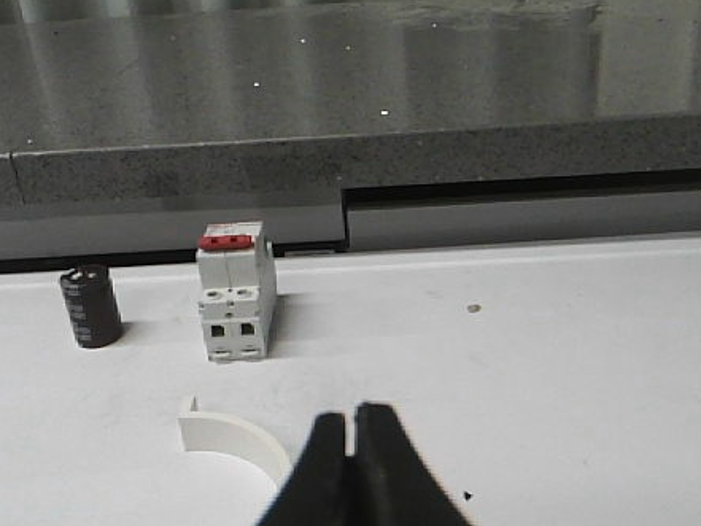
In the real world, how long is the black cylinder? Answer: 53 millimetres
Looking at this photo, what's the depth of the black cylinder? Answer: 484 millimetres
